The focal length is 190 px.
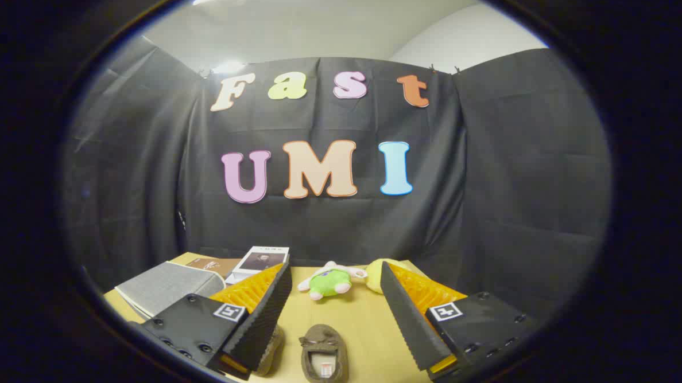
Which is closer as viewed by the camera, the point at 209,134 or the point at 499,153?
the point at 499,153

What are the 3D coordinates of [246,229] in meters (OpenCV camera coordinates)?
(-0.523, 0.241, 0.932)

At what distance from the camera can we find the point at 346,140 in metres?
0.951

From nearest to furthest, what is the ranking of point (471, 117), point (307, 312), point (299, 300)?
point (307, 312)
point (299, 300)
point (471, 117)

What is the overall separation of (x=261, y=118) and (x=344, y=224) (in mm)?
816

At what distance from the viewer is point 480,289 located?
66.7 centimetres

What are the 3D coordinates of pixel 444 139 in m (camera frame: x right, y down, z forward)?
(0.606, -0.351, 0.948)

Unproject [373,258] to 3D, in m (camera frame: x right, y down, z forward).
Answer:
(0.172, 0.412, 0.935)

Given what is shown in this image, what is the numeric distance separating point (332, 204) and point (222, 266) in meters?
0.620

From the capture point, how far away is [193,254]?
0.770m

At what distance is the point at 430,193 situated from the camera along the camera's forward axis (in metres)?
0.931

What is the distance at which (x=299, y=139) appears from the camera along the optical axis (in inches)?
36.82

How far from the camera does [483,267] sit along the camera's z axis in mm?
710

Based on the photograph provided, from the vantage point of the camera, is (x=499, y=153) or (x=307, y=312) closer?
(x=307, y=312)

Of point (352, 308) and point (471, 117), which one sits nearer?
point (352, 308)

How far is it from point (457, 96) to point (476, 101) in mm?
194

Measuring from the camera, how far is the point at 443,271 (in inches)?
36.51

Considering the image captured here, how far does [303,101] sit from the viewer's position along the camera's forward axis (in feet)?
3.066

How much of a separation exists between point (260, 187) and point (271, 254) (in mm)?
436

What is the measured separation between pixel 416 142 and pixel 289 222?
2.809ft

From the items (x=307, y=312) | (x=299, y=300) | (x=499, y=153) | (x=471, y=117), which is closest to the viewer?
(x=307, y=312)

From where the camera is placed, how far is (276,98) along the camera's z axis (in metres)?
0.926

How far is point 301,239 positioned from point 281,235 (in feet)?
0.354
